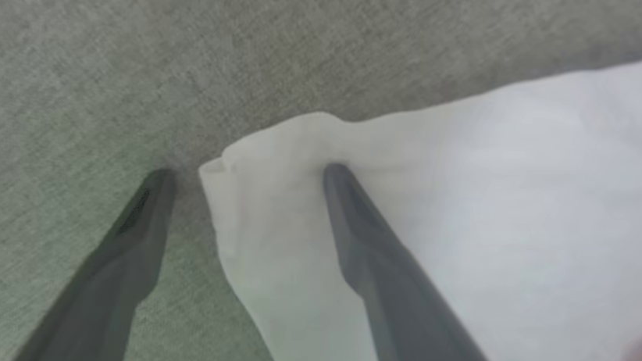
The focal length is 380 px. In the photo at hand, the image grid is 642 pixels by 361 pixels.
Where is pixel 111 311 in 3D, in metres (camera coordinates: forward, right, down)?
(0.068, -0.039, 0.025)

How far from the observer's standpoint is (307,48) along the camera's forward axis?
0.330 feet

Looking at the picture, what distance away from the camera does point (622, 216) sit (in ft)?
0.40

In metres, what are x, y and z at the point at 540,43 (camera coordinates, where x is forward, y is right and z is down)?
(0.110, 0.061, -0.038)

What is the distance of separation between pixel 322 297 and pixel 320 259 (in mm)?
12

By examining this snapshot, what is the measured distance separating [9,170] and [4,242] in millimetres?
23

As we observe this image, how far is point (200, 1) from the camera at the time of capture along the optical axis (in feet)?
0.30

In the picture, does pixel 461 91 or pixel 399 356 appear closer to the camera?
pixel 399 356

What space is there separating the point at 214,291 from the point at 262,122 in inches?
2.17

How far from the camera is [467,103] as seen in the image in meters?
0.11

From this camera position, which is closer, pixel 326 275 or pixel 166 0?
pixel 166 0

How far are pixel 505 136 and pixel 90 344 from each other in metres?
0.11

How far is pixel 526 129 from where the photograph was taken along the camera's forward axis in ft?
0.37

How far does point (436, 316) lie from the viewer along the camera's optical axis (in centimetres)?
6.9

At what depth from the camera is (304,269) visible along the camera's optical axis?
0.12m

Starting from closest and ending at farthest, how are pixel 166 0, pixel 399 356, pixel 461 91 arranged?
1. pixel 399 356
2. pixel 166 0
3. pixel 461 91

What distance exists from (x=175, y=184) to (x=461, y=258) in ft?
0.28

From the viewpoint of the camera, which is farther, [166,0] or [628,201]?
[628,201]

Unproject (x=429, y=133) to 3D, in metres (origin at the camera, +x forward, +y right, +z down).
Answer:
(0.110, 0.030, -0.013)

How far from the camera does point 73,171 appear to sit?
0.330 ft

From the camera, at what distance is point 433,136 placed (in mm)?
111

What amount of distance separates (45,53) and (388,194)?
4.04 inches

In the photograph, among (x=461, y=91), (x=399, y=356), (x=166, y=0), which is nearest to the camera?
(x=399, y=356)
